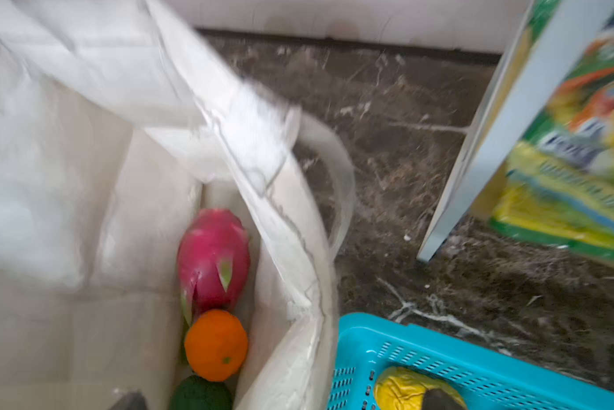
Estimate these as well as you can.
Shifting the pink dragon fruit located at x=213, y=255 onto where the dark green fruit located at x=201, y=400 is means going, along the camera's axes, 9 mm to the left, 141 mm down and 11 mm back.
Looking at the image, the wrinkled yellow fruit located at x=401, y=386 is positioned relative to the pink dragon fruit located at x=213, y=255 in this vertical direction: down.
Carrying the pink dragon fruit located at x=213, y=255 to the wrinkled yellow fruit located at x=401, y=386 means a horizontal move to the right in the frame.
